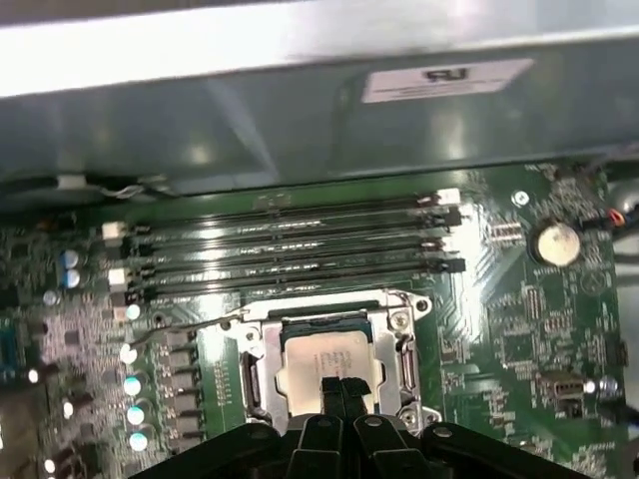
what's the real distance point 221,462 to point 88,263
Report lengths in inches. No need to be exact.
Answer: 5 in
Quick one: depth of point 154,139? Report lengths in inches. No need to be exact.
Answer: 4 in
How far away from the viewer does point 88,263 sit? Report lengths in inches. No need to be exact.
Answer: 7 in
